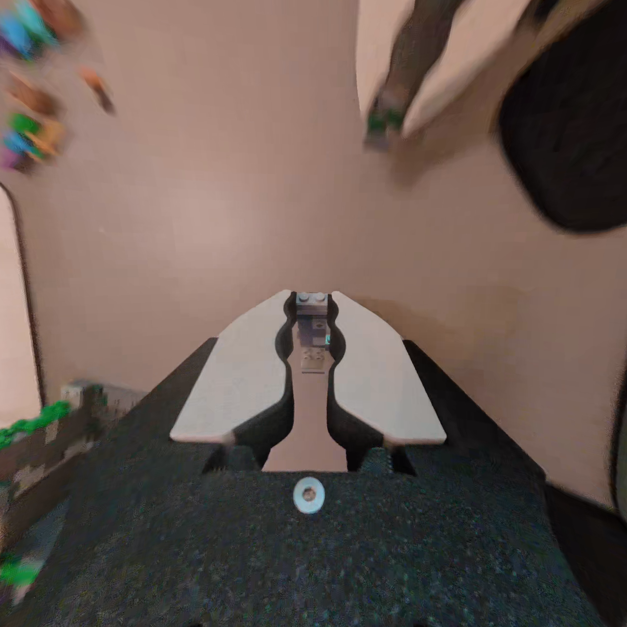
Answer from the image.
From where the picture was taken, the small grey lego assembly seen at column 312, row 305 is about 0.133 meters away.
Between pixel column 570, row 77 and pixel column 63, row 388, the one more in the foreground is pixel column 570, row 77.
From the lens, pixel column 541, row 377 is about 0.212 meters away.
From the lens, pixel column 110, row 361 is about 0.231 meters away.
